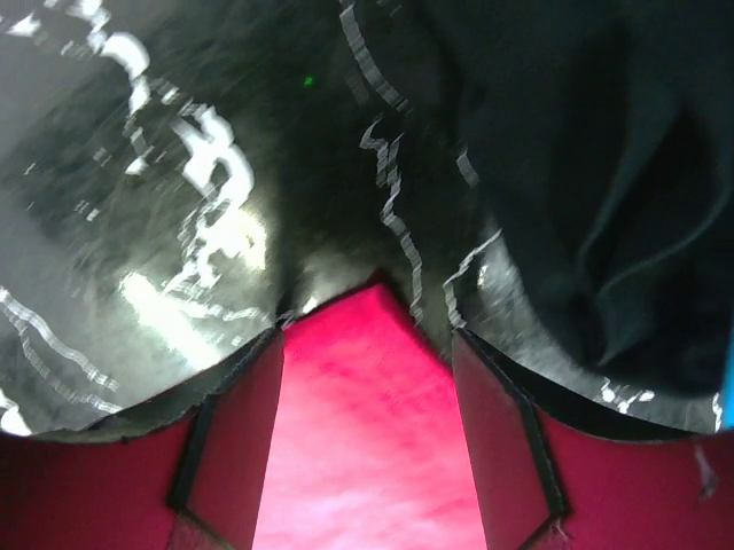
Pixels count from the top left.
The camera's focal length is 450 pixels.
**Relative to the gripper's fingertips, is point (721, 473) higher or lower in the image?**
lower

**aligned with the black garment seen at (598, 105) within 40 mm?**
no

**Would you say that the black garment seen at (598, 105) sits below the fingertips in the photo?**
no

